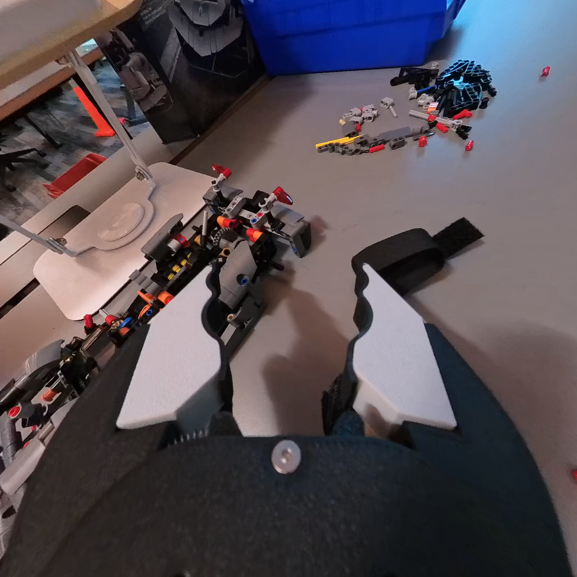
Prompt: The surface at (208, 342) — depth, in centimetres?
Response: Close to 8.0 cm.

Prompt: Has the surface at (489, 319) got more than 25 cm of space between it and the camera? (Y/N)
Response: N

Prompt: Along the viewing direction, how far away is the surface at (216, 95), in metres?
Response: Maybe 0.391 m.

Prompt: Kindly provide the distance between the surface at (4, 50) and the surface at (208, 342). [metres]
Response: I'd say 0.250 m.

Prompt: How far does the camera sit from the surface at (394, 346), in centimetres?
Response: Maybe 7.9 cm.

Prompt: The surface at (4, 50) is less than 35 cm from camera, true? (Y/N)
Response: Y

